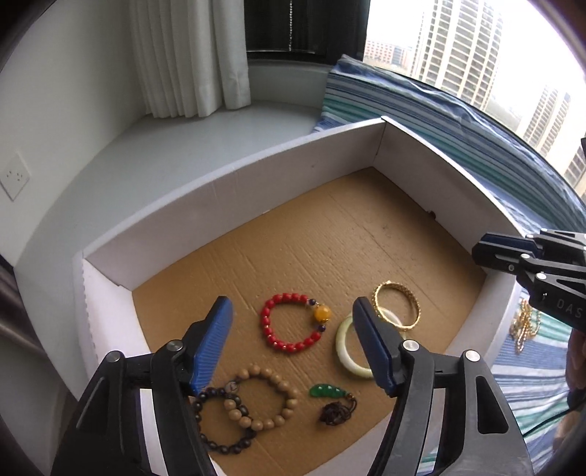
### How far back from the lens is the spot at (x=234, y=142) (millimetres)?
432

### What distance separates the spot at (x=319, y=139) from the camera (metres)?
0.265

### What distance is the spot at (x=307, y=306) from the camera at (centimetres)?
24.2

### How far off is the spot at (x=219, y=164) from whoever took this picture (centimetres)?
38.9

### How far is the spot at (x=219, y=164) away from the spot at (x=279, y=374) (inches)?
14.1

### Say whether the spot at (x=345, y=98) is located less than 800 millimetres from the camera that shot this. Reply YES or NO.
YES

